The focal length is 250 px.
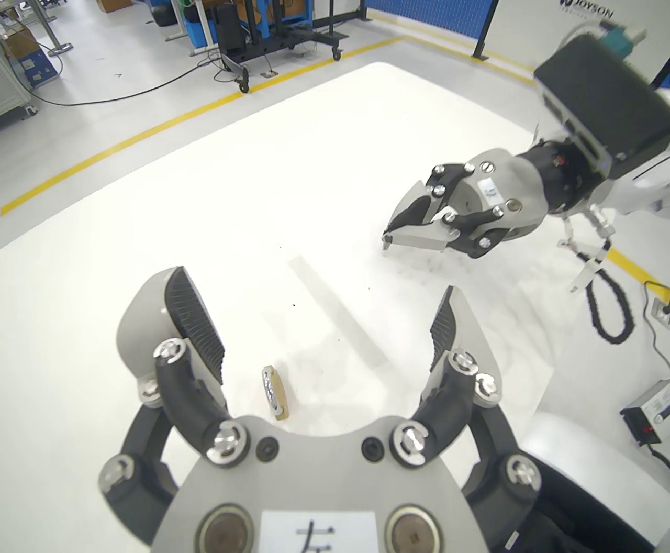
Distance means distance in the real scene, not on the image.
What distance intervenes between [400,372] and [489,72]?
10.190ft

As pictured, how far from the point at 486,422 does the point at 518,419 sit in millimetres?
232

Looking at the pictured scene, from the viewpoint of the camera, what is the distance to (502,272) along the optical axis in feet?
1.02

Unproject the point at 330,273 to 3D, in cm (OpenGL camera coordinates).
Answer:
(0.6, 0.4, -30.3)

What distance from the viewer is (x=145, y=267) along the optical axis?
0.30 m

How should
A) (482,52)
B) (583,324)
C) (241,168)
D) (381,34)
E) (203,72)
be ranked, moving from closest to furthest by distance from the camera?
(241,168) < (583,324) < (203,72) < (482,52) < (381,34)

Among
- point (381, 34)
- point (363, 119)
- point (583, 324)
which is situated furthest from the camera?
point (381, 34)

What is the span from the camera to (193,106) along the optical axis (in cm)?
177.8

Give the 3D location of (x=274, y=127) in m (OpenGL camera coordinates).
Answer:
(-0.092, 0.268, -0.442)

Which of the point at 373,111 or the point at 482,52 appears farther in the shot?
the point at 482,52

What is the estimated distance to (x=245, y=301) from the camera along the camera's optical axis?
0.28 metres

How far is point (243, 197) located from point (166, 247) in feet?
0.41

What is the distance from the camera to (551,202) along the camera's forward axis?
193 millimetres

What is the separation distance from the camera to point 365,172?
394mm

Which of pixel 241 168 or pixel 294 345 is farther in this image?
pixel 241 168

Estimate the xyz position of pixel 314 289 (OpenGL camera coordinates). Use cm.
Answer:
(-1.2, -1.4, -29.2)

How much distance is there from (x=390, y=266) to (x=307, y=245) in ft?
0.35

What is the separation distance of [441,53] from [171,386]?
11.103 ft

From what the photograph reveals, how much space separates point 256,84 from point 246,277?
7.494ft

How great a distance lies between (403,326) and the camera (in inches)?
10.76

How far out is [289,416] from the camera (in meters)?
0.23

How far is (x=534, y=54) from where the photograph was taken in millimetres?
1982

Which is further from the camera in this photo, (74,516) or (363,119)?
(363,119)
